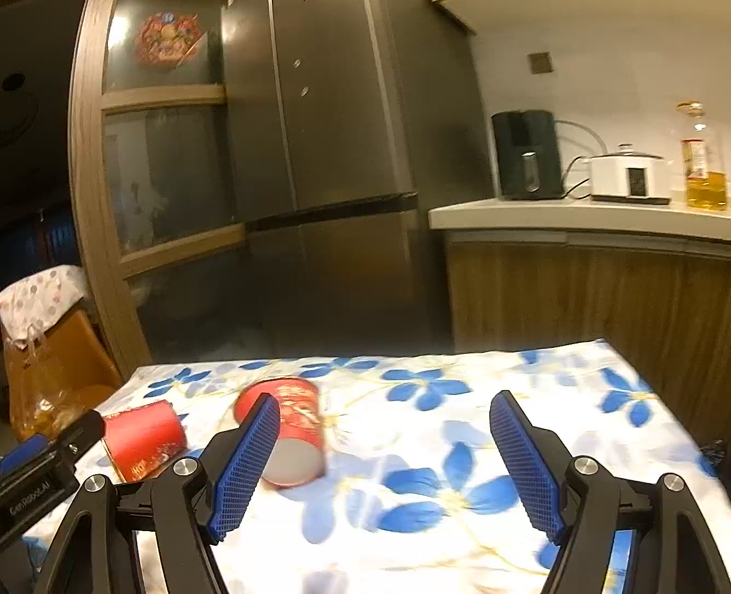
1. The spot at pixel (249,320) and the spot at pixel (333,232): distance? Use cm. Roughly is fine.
64
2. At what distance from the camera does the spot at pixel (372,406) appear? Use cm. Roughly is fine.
32
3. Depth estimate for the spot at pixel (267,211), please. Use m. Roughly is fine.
1.07
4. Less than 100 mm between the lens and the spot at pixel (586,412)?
Nope.
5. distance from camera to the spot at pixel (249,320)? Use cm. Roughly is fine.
133
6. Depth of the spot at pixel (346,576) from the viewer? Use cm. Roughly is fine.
15
